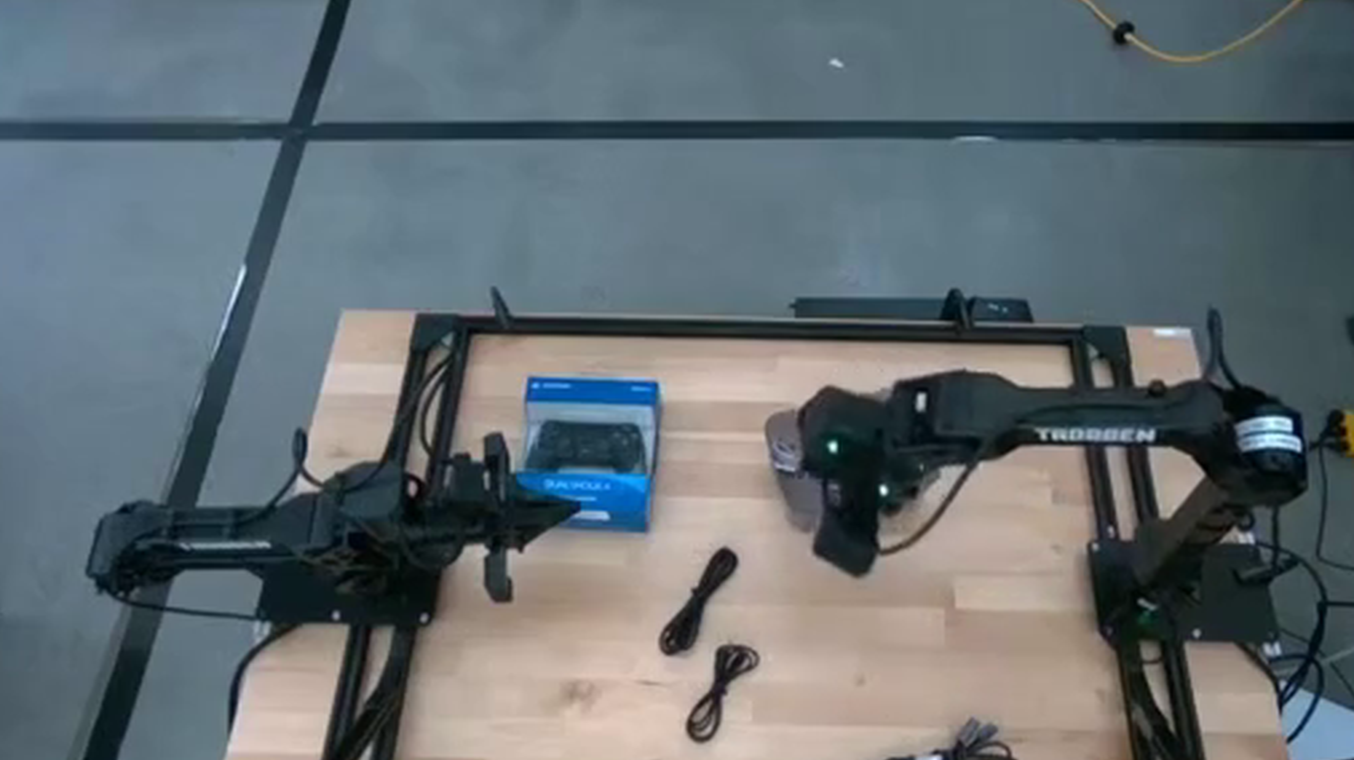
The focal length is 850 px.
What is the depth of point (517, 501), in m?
0.903
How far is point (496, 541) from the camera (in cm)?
88.2
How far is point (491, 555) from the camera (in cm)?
84.6
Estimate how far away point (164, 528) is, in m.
0.854
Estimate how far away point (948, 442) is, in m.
0.708
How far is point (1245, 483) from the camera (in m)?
0.669
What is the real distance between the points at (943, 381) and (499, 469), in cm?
48.8
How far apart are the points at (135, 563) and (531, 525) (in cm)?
40.3
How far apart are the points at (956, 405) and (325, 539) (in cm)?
62.5
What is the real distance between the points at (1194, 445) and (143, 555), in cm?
99.2
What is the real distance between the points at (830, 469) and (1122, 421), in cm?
26.7
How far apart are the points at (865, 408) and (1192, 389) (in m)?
0.258
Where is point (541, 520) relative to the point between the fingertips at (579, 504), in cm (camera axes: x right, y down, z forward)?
-3.8, 1.7, -1.1
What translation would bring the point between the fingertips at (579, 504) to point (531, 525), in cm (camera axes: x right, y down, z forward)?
-5.0, 2.3, -0.6
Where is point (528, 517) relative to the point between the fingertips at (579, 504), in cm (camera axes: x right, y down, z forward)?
-4.7, 1.3, -2.8
